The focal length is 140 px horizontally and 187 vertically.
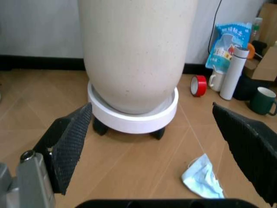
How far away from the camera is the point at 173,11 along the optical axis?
1.136 feet

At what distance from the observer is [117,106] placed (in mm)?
465

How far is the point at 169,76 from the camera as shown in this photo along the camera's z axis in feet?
1.418

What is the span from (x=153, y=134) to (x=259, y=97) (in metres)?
0.609

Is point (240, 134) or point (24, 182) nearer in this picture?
point (24, 182)

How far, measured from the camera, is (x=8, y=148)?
0.470 m

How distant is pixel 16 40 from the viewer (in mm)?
802

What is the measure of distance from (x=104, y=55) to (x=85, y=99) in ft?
1.223

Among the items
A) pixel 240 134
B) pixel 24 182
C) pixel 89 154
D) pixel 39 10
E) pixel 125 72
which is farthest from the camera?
pixel 39 10

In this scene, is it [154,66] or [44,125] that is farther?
[44,125]

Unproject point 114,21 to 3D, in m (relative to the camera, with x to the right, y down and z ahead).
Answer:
(-0.055, -0.154, 0.340)

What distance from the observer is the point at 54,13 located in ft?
2.549

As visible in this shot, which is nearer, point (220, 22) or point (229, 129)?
point (229, 129)

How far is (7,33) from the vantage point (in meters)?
0.783

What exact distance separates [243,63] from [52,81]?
1.050 meters

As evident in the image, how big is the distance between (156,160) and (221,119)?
1.334 ft

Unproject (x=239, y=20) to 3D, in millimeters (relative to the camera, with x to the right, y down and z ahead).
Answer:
(678, -424, 920)

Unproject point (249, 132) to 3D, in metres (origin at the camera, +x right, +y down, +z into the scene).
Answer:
(0.066, 0.012, 0.082)

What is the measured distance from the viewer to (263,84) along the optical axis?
79.0 centimetres

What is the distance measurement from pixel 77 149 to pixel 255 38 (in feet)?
3.823

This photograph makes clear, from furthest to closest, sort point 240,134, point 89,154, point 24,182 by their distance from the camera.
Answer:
point 89,154, point 240,134, point 24,182

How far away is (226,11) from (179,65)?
28.33 inches

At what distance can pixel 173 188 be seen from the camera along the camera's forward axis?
0.429 m
